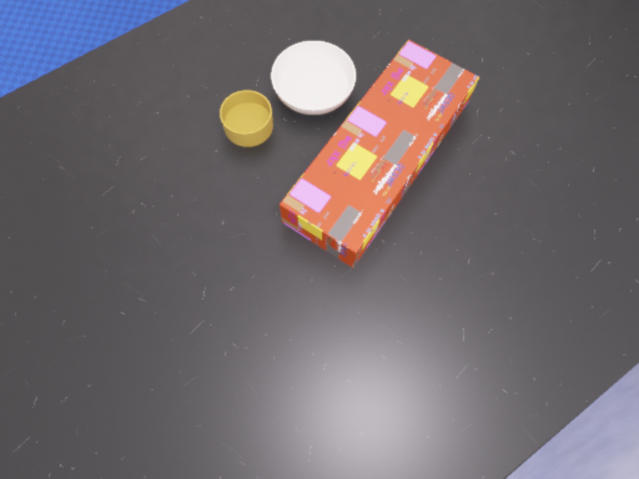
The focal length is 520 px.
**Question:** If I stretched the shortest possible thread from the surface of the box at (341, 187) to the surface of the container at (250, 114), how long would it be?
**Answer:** 6.9 centimeters.

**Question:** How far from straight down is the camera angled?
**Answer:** 21 degrees.

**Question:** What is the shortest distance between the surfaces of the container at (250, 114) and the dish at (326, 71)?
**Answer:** 1.4 centimeters.

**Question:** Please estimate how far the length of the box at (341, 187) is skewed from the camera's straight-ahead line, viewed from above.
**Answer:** 33 degrees.

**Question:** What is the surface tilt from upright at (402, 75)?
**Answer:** 90 degrees.

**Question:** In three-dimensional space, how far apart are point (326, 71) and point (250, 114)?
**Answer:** 9.8 centimeters.

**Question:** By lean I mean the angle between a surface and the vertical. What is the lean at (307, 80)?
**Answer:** 90 degrees.

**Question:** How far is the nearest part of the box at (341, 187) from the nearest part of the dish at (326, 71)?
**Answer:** 2.1 centimeters.

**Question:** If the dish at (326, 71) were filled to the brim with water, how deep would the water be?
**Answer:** 1.6 centimeters.

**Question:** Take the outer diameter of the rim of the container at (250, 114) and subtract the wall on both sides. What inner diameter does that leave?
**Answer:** 5.0 centimeters.

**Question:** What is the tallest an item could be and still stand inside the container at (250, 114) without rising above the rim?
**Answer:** 1.9 centimeters.

